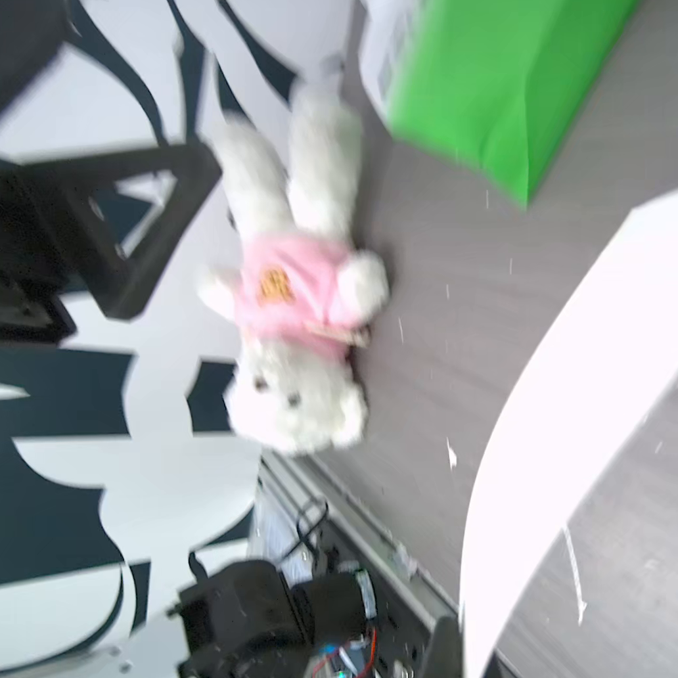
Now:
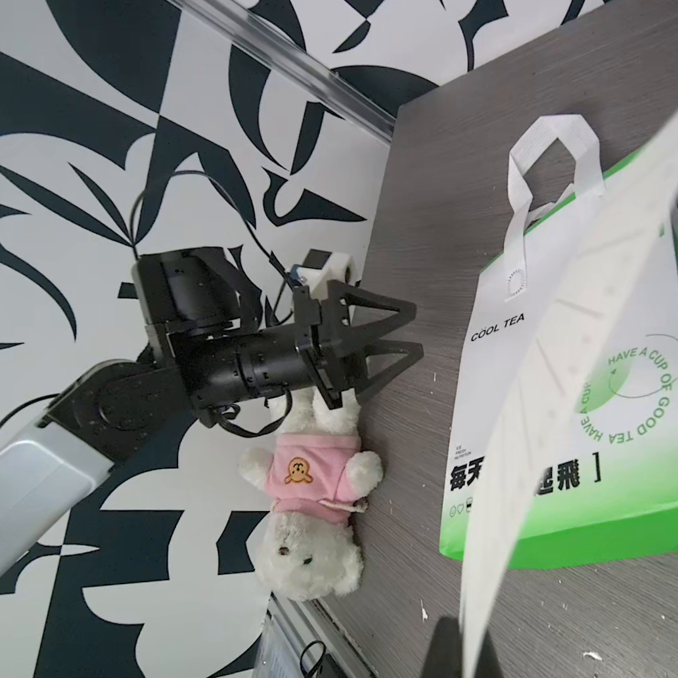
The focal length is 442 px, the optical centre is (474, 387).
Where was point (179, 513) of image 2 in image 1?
[129, 356]
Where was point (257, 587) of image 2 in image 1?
[244, 451]
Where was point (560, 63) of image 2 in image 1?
out of view
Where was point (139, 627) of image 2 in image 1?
[99, 492]
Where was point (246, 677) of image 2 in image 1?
[241, 546]
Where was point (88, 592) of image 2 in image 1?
[22, 445]
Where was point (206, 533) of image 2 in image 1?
[171, 385]
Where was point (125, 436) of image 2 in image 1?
moved
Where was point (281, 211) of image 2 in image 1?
out of view
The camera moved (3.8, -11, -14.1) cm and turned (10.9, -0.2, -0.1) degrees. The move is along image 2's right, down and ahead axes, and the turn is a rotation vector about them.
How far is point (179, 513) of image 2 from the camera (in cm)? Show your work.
Match in image 1: (129, 356)
Lens distortion: small, but non-square pixels can throw off triangulation
Estimated depth ≈ 65.5 cm
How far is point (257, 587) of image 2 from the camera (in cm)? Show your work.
Match in image 1: (244, 451)
Lens distortion: small, but non-square pixels can throw off triangulation
Estimated depth ≈ 74.7 cm
